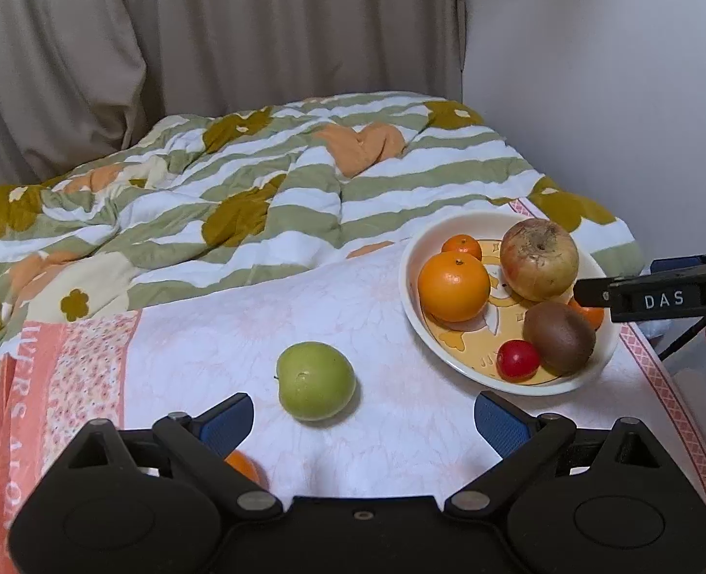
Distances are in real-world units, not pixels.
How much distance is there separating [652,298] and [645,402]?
0.17m

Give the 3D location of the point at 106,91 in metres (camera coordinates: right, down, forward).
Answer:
(-0.790, -0.644, 0.842)

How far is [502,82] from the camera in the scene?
0.98 metres

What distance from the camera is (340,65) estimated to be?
1187 mm

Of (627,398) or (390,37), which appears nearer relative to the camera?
(627,398)

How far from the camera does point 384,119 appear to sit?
93.1 cm

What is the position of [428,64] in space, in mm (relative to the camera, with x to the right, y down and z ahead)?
(293, -896, 1241)

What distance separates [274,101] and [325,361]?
127.4 centimetres

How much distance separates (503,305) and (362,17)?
4.074 ft

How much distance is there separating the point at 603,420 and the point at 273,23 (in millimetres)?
1360

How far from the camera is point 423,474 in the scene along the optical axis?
0.725 feet

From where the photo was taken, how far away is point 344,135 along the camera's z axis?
0.84 metres

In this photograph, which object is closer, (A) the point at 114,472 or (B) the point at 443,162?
(A) the point at 114,472

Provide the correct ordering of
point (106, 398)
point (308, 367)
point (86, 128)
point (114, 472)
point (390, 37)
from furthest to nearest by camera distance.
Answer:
point (390, 37), point (86, 128), point (106, 398), point (308, 367), point (114, 472)

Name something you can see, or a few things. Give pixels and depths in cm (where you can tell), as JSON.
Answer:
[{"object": "striped flowered quilt", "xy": [246, 204], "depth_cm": 69.2}, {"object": "loose mandarin", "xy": [244, 467]}, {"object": "green fruit", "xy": [315, 381], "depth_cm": 22.7}, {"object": "red fruit", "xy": [519, 360], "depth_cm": 24.3}]

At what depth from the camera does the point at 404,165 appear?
2.676 ft

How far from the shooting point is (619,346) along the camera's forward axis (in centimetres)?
27.2

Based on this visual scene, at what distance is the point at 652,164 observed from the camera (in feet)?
1.85
